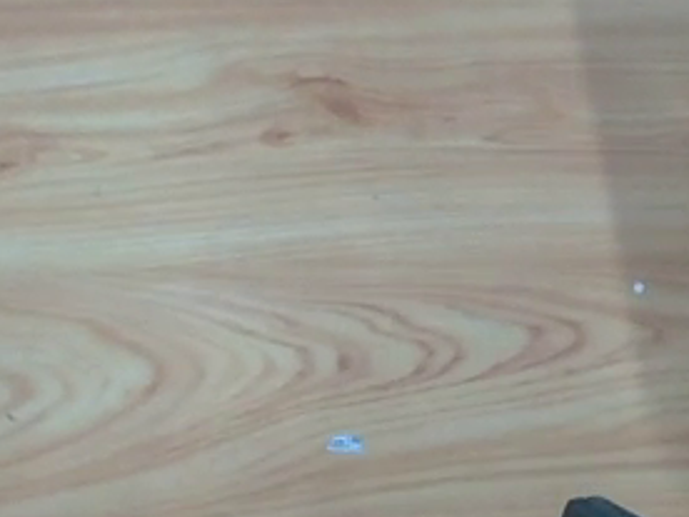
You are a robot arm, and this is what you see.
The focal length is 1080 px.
camera range to the surface at 503,253	274 mm
nearer to lens (the surface at 448,483 / the surface at 542,91)	The surface at 448,483
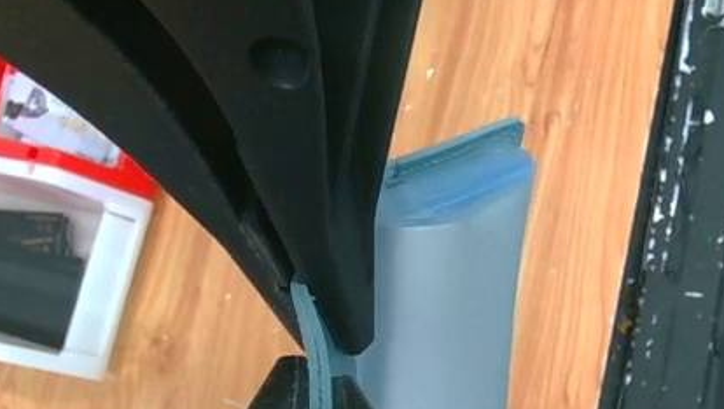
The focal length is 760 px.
camera range to the holder at pixel 441,306	183 mm
nearer to lens (the surface at 597,373 / the surface at 242,170)	The surface at 242,170
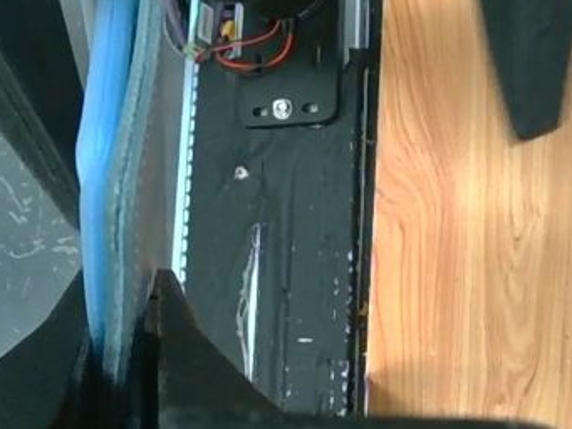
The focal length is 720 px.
camera range to the surface at 203,153	504 mm
nearer to lens (the surface at 31,36 / the card holder at pixel 108,128)	The card holder at pixel 108,128
